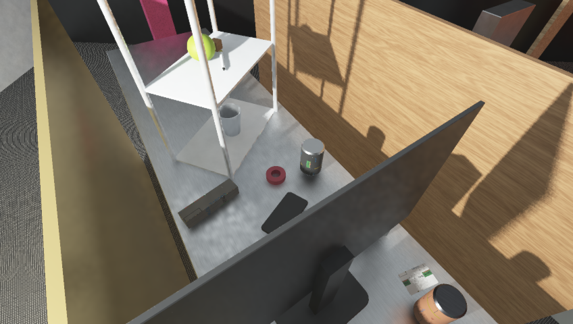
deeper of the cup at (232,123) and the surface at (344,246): the cup at (232,123)
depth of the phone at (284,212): 820 millimeters
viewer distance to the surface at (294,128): 1075 millimeters
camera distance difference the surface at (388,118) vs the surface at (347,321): 513 millimeters
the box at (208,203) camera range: 803 millimeters
